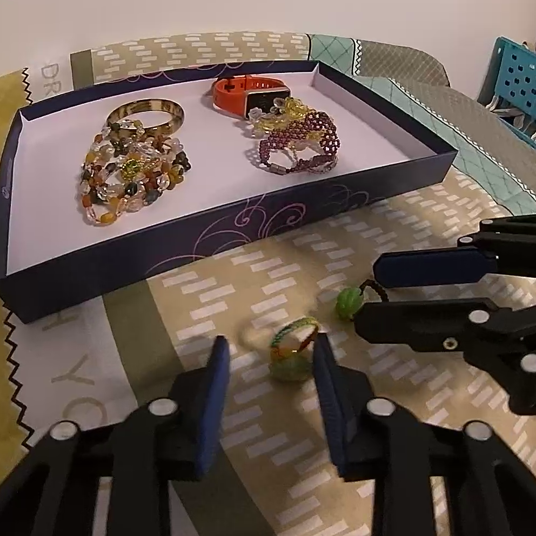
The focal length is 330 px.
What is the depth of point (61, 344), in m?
0.119
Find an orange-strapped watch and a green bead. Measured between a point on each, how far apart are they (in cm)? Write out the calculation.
Orange-strapped watch: pixel (239, 94), depth ≈ 23.4 cm
Green bead: pixel (349, 299), depth ≈ 14.3 cm
Difference in the image plane ≈ 16.0 cm
Depth difference = 23.4 − 14.3 = 9.1 cm
Total distance = √(difference in the image plane² + depth difference²) = √(16.0² + 9.1²) = 18.4 cm
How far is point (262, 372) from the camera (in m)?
0.126
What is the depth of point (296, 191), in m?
0.154
